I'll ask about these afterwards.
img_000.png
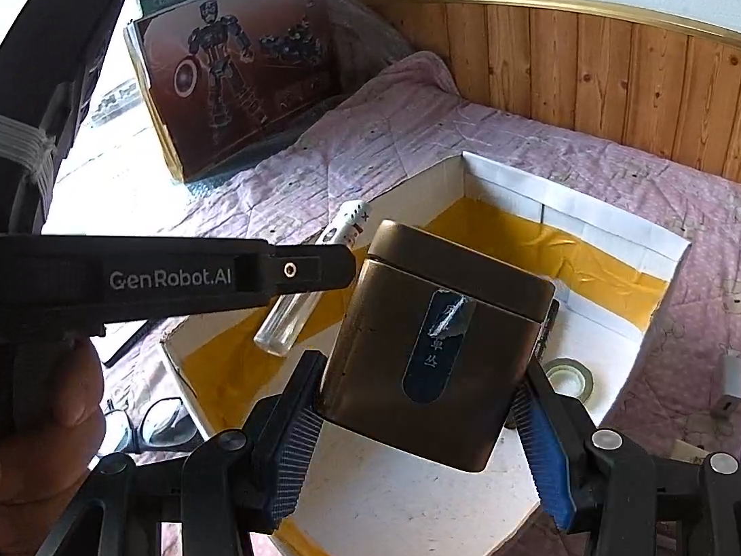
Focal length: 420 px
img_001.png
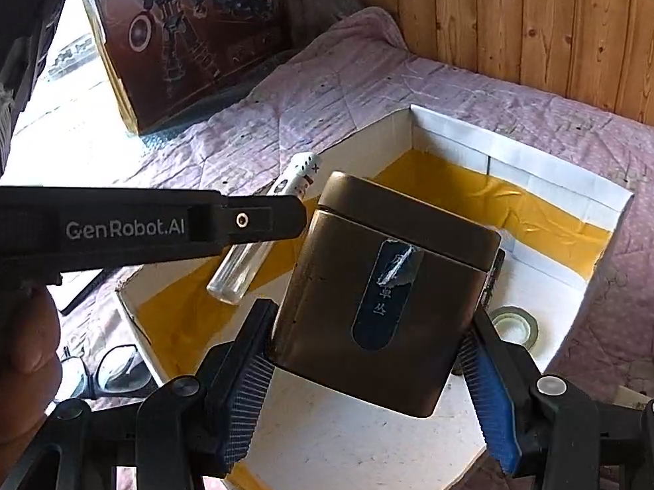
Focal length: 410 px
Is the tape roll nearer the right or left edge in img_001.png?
right
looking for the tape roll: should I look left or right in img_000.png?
right
